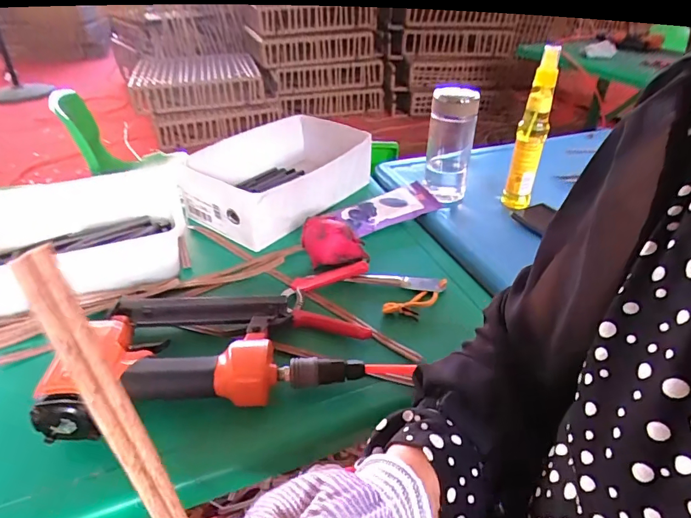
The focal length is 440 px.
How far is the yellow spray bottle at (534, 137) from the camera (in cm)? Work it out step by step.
Endpoints: (556, 44), (511, 210)
True size: about 24.6 cm
Size in pixels = sqrt((556 - 511)^2 + (210 - 44)^2) = 172 px
Depth = focal length * true size / size in pixels = 440 * 24.6 / 172 = 62.9 cm
